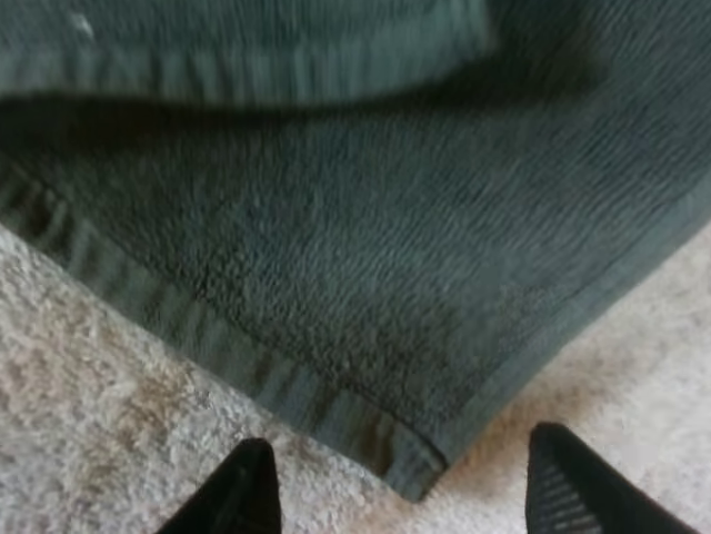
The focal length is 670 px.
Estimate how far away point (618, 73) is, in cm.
15.7
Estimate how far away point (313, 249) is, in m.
0.16
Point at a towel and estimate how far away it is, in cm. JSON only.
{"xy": [334, 256], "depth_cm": 15.8}
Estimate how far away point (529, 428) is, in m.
0.17
